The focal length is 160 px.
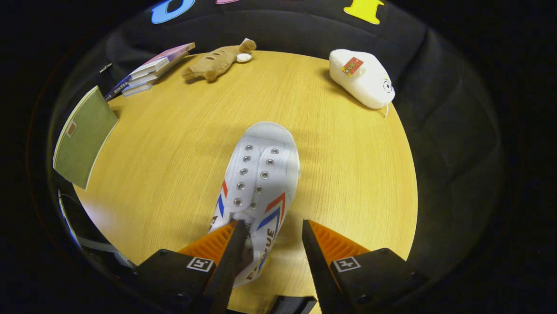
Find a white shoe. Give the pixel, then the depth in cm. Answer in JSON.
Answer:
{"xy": [259, 184], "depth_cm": 14.7}

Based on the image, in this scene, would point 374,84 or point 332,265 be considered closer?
point 332,265

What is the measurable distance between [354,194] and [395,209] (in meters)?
0.09

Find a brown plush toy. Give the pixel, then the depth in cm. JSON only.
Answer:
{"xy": [219, 60], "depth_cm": 31.8}

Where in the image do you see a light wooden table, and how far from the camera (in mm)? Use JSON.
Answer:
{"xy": [349, 174], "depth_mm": 221}

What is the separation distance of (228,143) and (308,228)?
187 millimetres

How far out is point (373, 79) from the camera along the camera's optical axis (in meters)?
0.24

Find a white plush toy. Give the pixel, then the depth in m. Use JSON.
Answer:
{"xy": [361, 79], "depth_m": 0.253}

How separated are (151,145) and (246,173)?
23.7 cm

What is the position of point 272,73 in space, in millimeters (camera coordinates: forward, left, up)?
(365, 16, 258)

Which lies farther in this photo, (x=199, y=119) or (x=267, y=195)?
(x=199, y=119)

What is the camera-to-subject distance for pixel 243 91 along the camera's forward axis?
31.5 cm

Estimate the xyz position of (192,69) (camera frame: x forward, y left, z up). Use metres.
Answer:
(0.298, 0.221, 0.262)

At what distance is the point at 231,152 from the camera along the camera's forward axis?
23.2 cm

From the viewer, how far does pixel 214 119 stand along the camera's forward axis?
0.880 ft

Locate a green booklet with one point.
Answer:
(83, 136)

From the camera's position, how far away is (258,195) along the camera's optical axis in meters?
0.14

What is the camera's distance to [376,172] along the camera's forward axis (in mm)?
225

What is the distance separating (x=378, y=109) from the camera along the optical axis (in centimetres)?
31.6

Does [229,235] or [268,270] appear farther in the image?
[268,270]

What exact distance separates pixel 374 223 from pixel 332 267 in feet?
0.55

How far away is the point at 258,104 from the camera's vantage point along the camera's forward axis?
11.49 inches
